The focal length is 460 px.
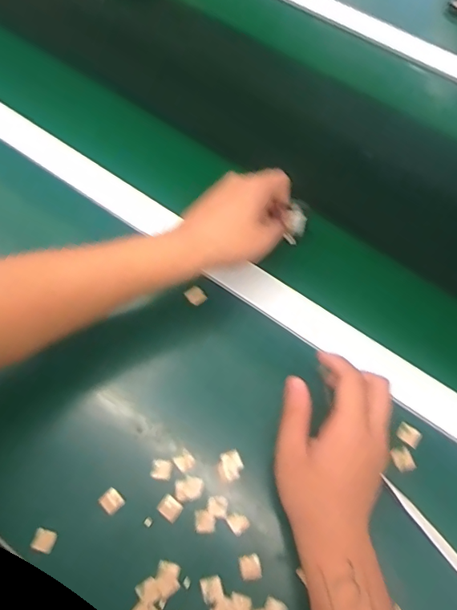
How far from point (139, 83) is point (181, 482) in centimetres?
76.7

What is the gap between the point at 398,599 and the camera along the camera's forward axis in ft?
1.420

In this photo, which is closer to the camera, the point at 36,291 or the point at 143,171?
the point at 36,291

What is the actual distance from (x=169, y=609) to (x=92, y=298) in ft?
0.835

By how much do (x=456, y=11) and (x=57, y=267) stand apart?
0.708m

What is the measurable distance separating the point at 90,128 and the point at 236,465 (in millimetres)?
745

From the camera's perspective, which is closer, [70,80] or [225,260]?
[225,260]

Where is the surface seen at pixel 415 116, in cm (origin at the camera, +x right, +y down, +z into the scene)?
(27.7, -27.8, 68.6)

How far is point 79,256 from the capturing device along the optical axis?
373 millimetres

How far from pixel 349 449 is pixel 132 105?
812mm

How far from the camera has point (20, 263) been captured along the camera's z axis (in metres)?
0.347

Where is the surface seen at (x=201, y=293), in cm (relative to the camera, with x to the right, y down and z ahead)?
(-2.8, -1.2, 48.1)

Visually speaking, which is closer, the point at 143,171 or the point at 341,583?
the point at 341,583

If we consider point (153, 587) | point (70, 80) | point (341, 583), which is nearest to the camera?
point (341, 583)

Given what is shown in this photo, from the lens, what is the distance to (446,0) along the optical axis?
28.36 inches

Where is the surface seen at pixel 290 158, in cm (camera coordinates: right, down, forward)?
(10.3, -24.1, 76.5)

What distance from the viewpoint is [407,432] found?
426 millimetres

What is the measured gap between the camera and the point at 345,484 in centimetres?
33.6

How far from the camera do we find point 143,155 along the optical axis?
0.974m

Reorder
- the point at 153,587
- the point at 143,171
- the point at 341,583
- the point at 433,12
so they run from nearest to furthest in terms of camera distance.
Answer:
the point at 341,583, the point at 153,587, the point at 433,12, the point at 143,171

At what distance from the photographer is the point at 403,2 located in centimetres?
72.3

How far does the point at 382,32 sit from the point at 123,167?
55.1 cm

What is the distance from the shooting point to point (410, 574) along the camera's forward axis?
43.6 centimetres
